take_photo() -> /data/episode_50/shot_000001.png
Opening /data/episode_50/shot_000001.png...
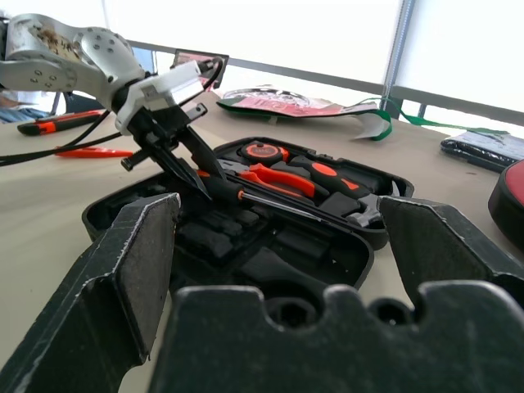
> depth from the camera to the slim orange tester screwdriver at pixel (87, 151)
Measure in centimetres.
45.7
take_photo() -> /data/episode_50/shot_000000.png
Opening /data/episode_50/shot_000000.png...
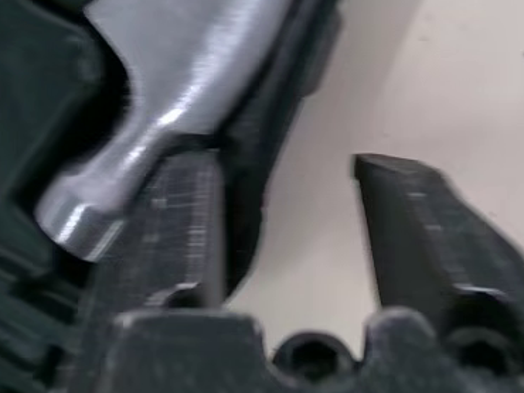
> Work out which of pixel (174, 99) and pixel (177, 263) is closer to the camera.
pixel (177, 263)
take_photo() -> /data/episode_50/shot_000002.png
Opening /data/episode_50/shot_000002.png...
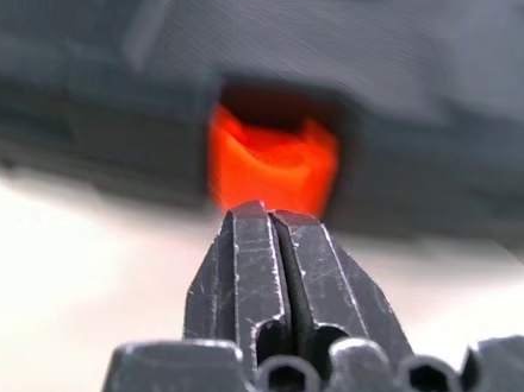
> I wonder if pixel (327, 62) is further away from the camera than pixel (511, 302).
no
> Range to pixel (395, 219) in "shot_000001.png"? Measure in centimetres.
9.4
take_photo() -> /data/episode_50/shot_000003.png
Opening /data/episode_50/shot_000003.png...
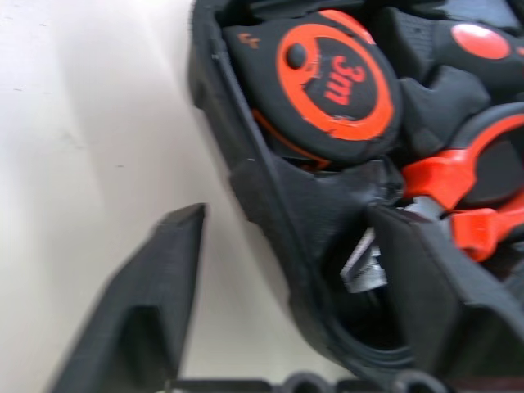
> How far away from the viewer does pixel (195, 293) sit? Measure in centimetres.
9.2
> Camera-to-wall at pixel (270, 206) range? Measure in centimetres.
9.1
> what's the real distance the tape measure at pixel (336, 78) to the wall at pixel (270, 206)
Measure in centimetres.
5.2
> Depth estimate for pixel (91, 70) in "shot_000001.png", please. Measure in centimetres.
30.8
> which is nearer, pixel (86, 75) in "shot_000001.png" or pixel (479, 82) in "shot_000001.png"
pixel (86, 75) in "shot_000001.png"
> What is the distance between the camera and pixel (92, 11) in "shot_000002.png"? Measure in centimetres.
12.4
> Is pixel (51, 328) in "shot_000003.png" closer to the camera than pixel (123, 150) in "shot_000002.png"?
yes
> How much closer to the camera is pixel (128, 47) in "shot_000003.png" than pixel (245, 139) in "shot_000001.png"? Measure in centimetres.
36.0
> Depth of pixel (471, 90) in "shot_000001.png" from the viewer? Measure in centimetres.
74.6
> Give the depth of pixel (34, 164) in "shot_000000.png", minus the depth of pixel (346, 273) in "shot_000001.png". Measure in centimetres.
-14.8
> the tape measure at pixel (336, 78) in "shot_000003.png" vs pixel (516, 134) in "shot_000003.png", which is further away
pixel (516, 134) in "shot_000003.png"
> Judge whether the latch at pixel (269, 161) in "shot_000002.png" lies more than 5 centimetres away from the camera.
yes
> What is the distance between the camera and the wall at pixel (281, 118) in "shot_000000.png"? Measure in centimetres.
10.4
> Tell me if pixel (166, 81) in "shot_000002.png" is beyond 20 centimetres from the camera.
no
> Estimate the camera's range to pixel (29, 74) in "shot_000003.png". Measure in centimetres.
10.3
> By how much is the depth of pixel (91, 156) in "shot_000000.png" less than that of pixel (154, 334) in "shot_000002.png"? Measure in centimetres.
3.9
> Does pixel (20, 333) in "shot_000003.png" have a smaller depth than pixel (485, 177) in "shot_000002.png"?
yes
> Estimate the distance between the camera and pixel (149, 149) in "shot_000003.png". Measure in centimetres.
10.9
